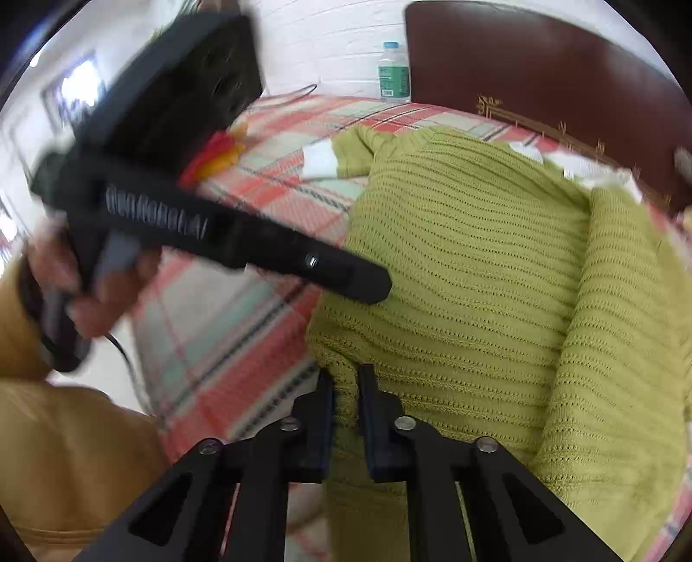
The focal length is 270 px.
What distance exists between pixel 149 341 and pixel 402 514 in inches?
7.74

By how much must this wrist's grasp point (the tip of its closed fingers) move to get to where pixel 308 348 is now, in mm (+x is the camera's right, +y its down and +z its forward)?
(-21, -12, 4)

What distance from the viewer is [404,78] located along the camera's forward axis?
1.309 feet

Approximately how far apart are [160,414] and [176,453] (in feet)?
0.096

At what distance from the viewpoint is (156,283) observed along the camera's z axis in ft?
0.633

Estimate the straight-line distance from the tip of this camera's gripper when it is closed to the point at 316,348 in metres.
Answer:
0.024

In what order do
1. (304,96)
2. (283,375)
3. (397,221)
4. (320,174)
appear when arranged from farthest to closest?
(304,96)
(320,174)
(397,221)
(283,375)

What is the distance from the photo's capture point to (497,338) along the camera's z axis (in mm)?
114

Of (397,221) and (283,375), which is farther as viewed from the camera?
(397,221)

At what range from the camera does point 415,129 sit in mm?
298

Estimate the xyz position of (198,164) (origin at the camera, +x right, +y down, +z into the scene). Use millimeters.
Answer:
(-223, -205, 318)

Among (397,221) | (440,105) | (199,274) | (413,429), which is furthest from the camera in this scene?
(440,105)

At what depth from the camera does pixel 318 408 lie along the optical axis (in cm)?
8.8

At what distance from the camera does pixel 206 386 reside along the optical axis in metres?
0.130

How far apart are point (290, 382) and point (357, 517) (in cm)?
7.1

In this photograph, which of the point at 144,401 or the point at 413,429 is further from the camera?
the point at 144,401

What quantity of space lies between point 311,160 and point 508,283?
0.777 ft

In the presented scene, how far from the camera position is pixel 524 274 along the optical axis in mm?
128

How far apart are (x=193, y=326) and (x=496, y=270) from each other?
192 mm

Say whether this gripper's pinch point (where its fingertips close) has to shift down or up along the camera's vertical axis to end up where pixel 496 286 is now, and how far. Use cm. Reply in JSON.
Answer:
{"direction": "up", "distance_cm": 4.4}

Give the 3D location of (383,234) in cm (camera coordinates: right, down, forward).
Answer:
(2.1, -3.7, 14.7)

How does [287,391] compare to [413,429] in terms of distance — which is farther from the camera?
[287,391]

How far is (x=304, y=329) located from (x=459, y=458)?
0.100m

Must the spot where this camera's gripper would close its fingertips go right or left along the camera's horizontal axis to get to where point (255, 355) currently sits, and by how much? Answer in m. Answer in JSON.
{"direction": "left", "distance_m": 0.050}

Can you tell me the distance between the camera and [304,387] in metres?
0.121

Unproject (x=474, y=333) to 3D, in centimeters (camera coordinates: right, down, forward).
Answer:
(6.1, 1.6, 11.7)

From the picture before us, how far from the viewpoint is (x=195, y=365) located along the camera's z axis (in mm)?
140
